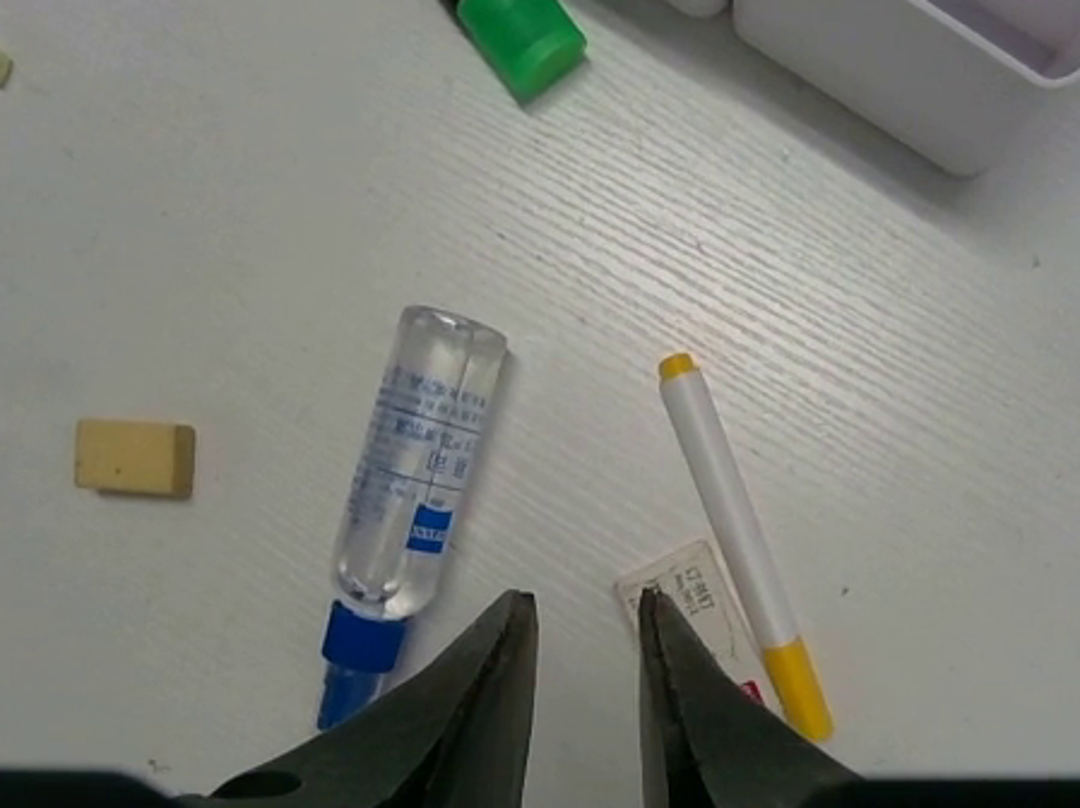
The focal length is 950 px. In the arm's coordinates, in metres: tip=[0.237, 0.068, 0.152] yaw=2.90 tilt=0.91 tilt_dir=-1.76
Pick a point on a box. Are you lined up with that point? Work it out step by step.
Box: at (944, 25)
Spot straight below the gripper: (638, 570)
Error right in the picture ≈ 0.075 m
Error up in the picture ≈ 0.130 m
Picture right, in the arm's axes = (cos(yaw), sin(yaw)) = (cos(2.90), sin(2.90)) = (-0.971, 0.239)
Picture up, in the arm's axes = (-sin(yaw), cos(yaw)) = (-0.239, -0.971)
Move = error right × picture right + error up × picture up = 0.075 × (-0.971, 0.239) + 0.130 × (-0.239, -0.971) = (-0.104, -0.108) m
Goal = tip + move = (0.237, 0.068) + (-0.104, -0.108) = (0.133, -0.040) m
Distance to move = √((-0.104)² + (-0.108)²) = 0.150 m
Lined up (within 0.02 m)? 0.150 ≥ 0.02, so no
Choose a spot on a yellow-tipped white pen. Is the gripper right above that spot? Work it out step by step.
Yellow-tipped white pen: at (686, 395)
Spot straight below the gripper: (638, 570)
Error right in the picture ≈ 0.015 m
Error up in the picture ≈ 0.053 m
Picture right, in the arm's axes = (cos(yaw), sin(yaw)) = (cos(2.90), sin(2.90)) = (-0.971, 0.239)
Picture up, in the arm's axes = (-sin(yaw), cos(yaw)) = (-0.239, -0.971)
Move = error right × picture right + error up × picture up = 0.015 × (-0.971, 0.239) + 0.053 × (-0.239, -0.971) = (-0.027, -0.048) m
Goal = tip + move = (0.237, 0.068) + (-0.027, -0.048) = (0.210, 0.020) m
Distance to move = √((-0.027)² + (-0.048)²) = 0.055 m
Lined up (within 0.02 m)? 0.055 ≥ 0.02, so no
